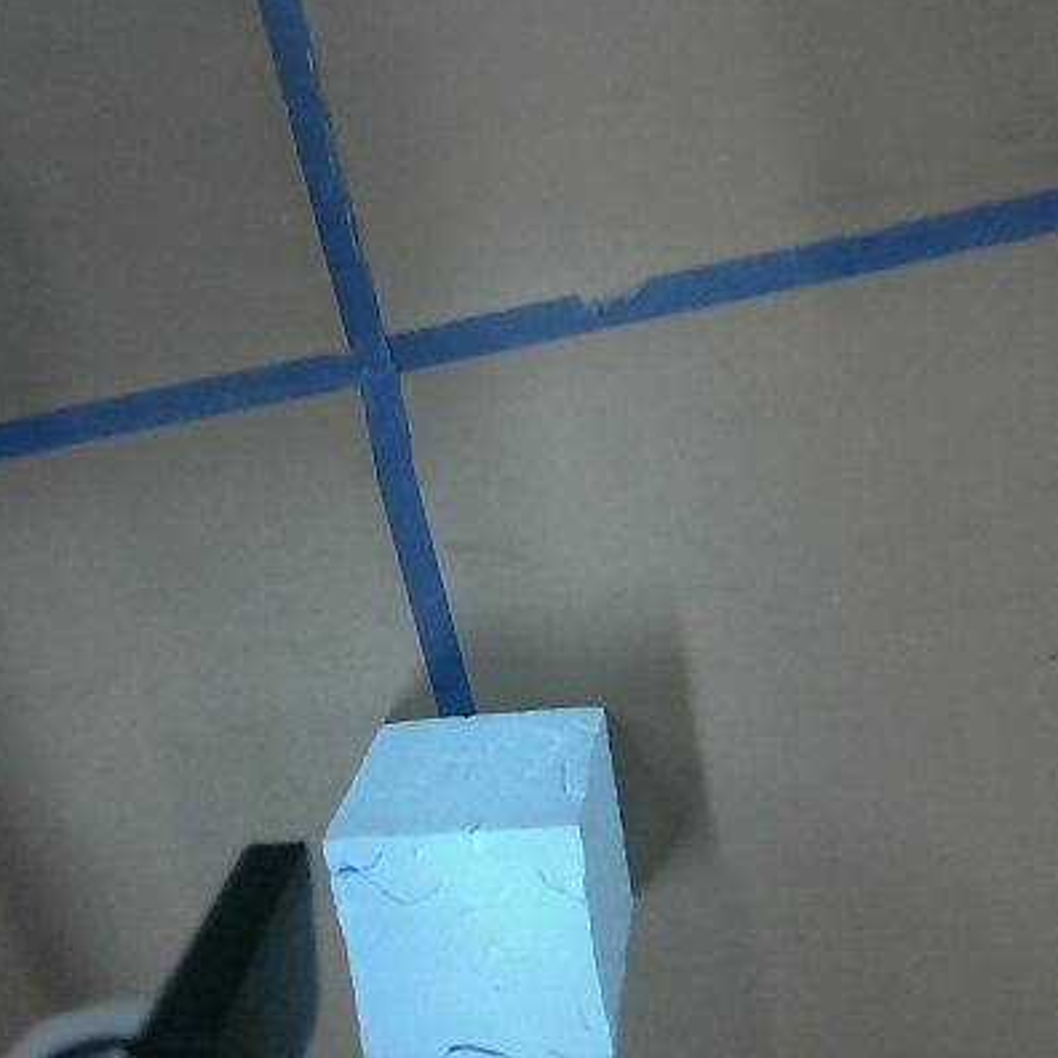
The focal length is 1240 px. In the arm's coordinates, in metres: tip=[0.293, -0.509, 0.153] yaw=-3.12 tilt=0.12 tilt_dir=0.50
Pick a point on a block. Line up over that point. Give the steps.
Block: at (474, 850)
Spot straight below the gripper: (703, 545)
Gap right in the image ≈ -0.049 m
Gap up in the image ≈ -0.053 m
Image right, in the arm's axes = (cos(yaw), sin(yaw)) = (cos(-3.12), sin(-3.12)) = (-1.000, -0.022)
Image up, in the arm's axes = (-sin(yaw), cos(yaw)) = (0.022, -1.000)
Move = gap right · image right + gap up · image up = -0.049 · (-1.000, -0.022) + (-0.053) · (0.022, -1.000) = (0.048, 0.054) m
Target = tip + move = (0.293, -0.509) + (0.048, 0.054) = (0.341, -0.455) m
Distance to move = √(0.048² + 0.054²) = 0.072 m
Already lined up (within 0.02 m)? 0.072 ≥ 0.02, so no
